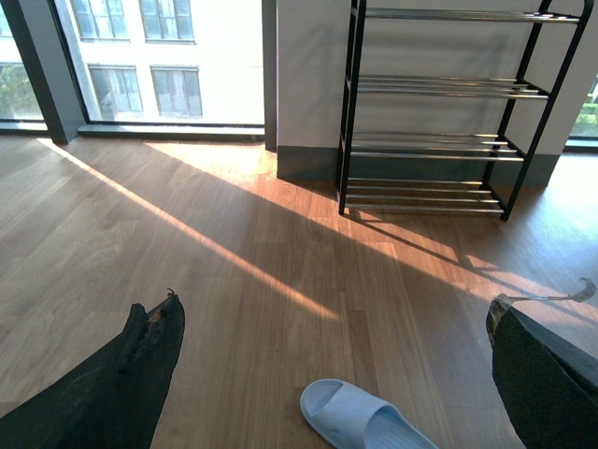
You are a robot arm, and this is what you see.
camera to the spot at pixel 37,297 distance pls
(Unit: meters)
0.792 m
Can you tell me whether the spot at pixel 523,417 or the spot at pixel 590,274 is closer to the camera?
The spot at pixel 523,417
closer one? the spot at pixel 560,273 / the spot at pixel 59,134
The spot at pixel 560,273
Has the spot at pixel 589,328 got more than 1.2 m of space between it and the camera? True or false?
False
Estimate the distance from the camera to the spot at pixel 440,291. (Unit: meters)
0.806 m
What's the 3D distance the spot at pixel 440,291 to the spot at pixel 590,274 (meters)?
0.366 m
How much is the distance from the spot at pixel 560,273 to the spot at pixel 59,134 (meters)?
1.805 m
